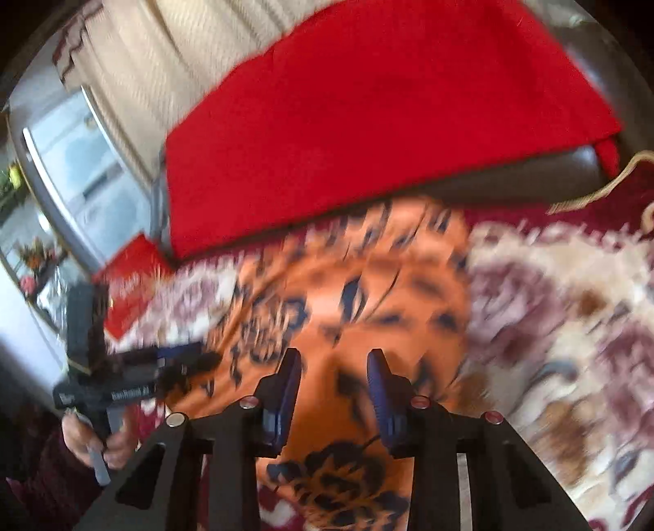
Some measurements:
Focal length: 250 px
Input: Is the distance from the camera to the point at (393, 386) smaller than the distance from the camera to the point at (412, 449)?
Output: No
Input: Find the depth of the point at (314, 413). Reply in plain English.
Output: The camera is 0.123 metres from the point at (314, 413).
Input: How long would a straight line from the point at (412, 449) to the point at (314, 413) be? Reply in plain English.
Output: roughly 0.066 metres
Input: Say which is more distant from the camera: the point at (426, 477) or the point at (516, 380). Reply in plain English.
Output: The point at (516, 380) sits farther back.
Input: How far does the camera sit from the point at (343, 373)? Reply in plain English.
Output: That's 0.137 metres.
